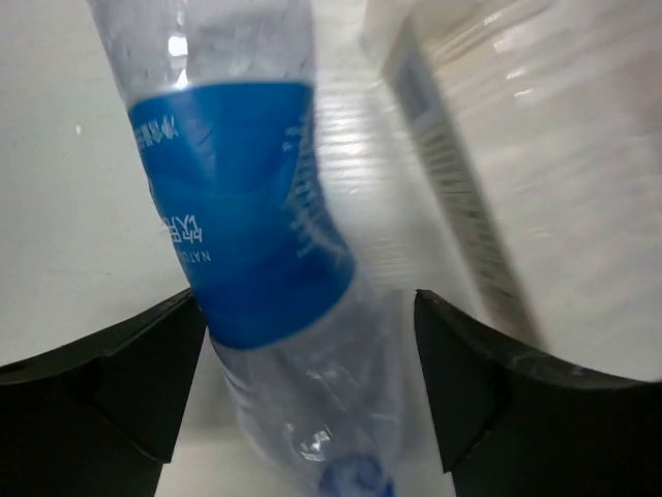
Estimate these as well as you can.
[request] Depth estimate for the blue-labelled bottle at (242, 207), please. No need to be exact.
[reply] 9 cm
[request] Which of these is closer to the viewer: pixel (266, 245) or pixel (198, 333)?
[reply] pixel (266, 245)
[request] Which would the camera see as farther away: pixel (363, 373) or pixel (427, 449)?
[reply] pixel (427, 449)
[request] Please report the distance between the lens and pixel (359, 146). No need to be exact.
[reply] 16 cm
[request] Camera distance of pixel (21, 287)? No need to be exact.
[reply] 17 cm
